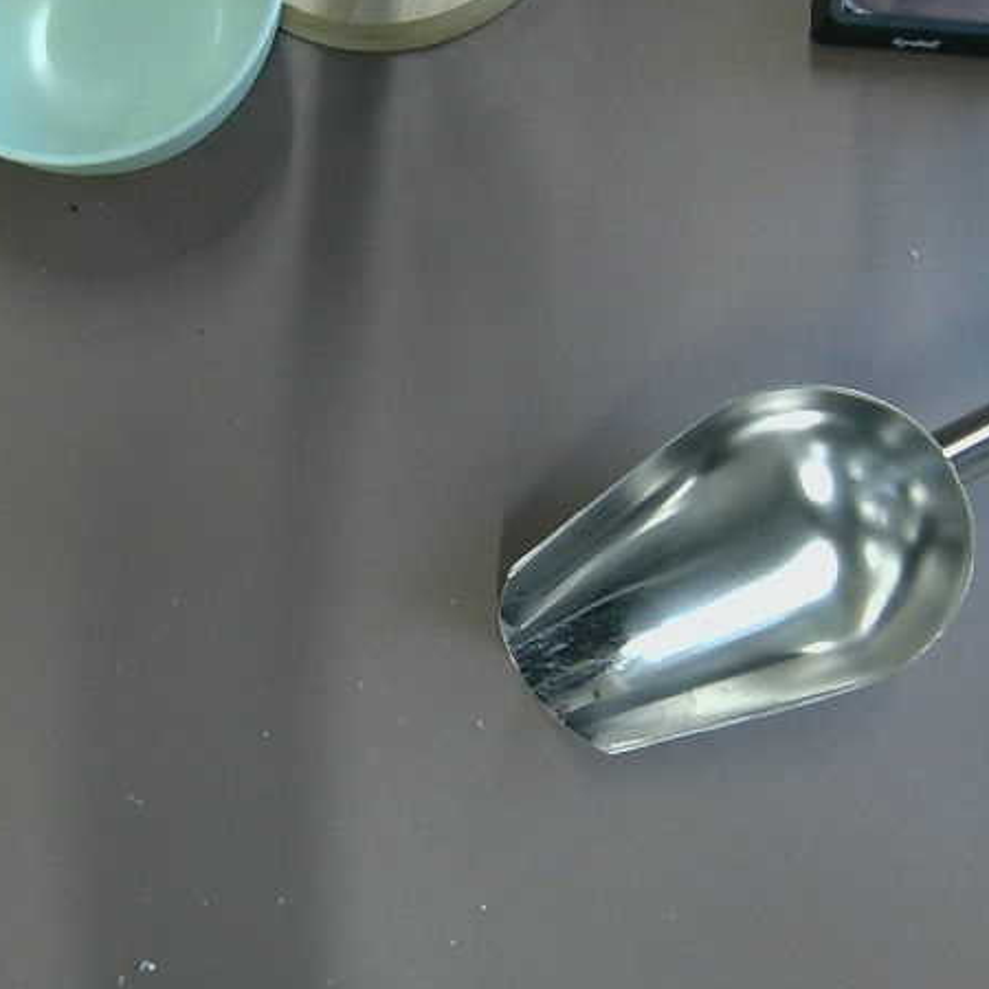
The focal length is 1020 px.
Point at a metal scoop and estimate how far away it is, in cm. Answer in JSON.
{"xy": [748, 574], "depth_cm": 33.3}
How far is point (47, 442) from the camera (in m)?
0.37
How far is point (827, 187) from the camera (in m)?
0.36
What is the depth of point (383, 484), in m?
0.36
